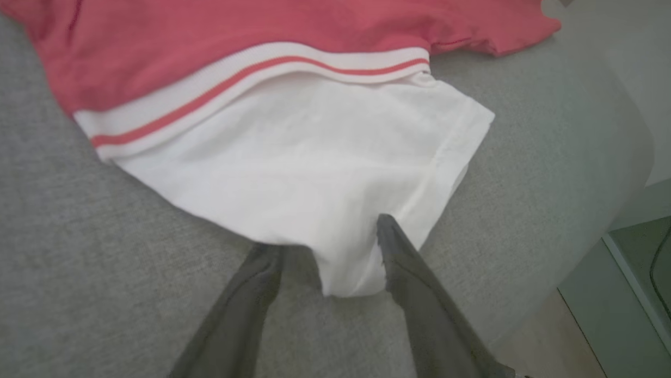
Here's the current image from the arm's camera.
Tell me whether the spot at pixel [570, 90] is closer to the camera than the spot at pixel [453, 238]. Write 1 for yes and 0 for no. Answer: 0
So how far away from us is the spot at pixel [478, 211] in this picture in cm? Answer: 15.9
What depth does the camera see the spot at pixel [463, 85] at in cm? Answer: 18.4
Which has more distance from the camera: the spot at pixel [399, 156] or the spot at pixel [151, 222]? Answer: spot at pixel [399, 156]
